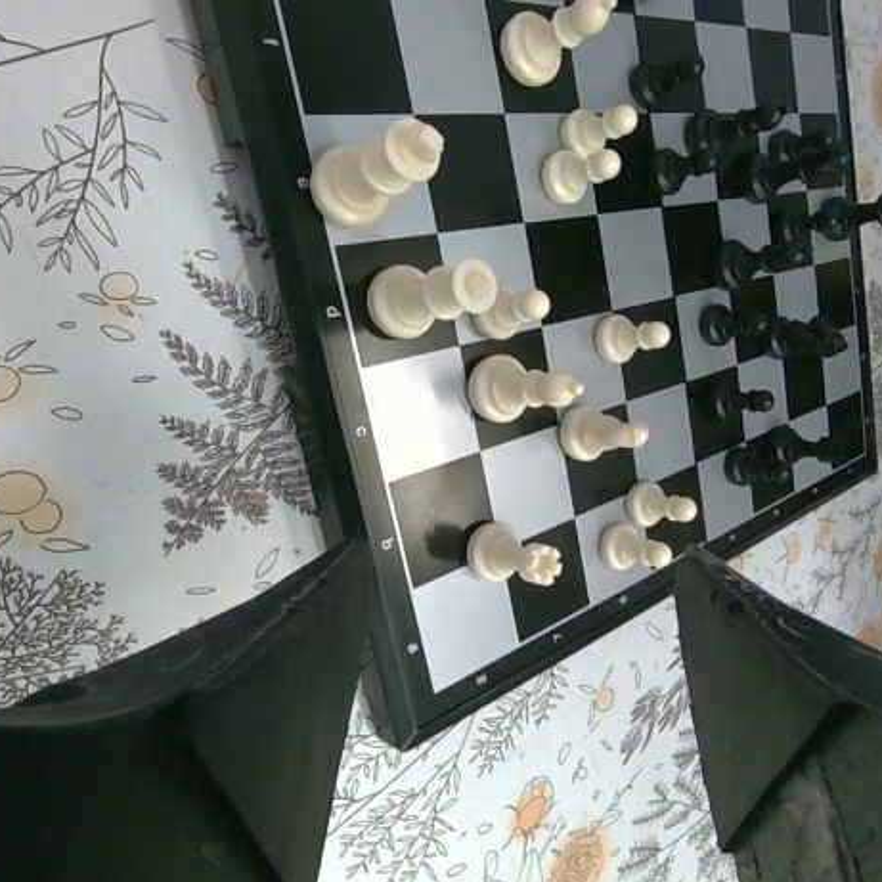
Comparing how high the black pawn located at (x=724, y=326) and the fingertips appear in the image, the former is higher.
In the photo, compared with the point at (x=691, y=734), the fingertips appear higher.
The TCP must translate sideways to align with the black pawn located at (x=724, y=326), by 3 inches right.
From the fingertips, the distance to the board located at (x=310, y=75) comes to 5 inches.
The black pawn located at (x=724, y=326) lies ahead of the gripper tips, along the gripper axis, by 5 inches.
